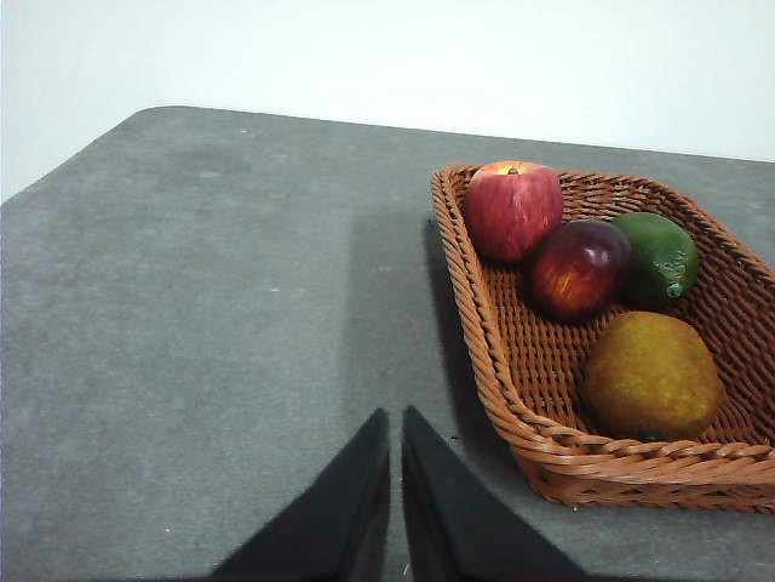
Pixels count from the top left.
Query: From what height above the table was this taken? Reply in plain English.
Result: The lens's height over the table is 207 mm.
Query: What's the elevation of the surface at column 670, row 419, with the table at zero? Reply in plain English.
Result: Measured up from the table, the surface at column 670, row 419 is at 40 mm.
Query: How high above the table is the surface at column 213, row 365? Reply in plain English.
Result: Relative to the table, the height of the surface at column 213, row 365 is 0 mm.
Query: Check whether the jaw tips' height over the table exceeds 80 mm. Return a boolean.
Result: True
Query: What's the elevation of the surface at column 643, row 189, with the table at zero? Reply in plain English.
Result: The surface at column 643, row 189 is 57 mm above the table.
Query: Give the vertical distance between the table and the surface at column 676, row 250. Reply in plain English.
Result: Measured up from the table, the surface at column 676, row 250 is at 59 mm.
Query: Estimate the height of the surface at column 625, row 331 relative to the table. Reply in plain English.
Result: Relative to the table, the height of the surface at column 625, row 331 is 54 mm.
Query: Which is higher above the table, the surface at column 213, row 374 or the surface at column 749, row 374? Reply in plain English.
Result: The one that's higher is the surface at column 749, row 374.
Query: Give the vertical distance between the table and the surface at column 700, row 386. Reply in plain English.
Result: Relative to the table, the height of the surface at column 700, row 386 is 50 mm.
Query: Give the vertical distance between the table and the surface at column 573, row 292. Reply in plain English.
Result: The surface at column 573, row 292 is 40 mm above the table.
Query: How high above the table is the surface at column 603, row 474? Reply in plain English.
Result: Relative to the table, the height of the surface at column 603, row 474 is 54 mm.
